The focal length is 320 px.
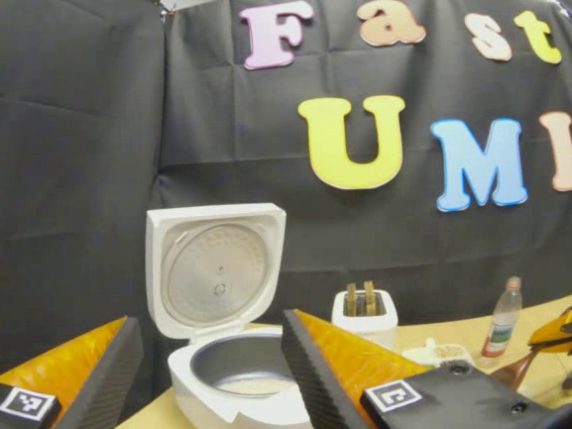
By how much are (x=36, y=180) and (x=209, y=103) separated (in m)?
0.711

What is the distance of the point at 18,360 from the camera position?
1.833 ft

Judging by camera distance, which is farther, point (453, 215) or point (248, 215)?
point (453, 215)

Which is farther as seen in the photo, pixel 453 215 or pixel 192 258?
pixel 453 215

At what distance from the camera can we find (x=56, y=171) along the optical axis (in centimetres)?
71.8

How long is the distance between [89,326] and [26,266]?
1.080 feet

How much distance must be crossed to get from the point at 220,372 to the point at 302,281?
1.774ft

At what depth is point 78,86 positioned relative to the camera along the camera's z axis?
76.1 cm

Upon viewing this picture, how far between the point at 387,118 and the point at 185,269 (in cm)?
81.0

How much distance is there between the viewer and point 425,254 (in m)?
0.938

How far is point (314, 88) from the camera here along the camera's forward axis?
1011 mm

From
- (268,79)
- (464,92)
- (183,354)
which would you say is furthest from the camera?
(268,79)

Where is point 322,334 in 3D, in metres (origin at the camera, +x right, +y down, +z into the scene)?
(0.020, 0.062, 0.136)

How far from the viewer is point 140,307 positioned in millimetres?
1032

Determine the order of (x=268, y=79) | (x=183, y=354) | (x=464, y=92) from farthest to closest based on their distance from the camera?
(x=268, y=79), (x=464, y=92), (x=183, y=354)

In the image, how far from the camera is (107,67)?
86.8cm

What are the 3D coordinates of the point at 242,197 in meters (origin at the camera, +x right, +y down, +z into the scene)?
(-0.149, -0.065, 1.074)

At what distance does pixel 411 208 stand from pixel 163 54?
1.244m

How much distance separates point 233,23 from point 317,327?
4.420ft

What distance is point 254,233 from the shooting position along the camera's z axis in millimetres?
550

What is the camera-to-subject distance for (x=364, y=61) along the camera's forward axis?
0.965 metres

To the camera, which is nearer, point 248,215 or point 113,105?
point 248,215

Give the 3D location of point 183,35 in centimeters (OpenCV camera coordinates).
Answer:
(-40.9, -90.1, 113.6)
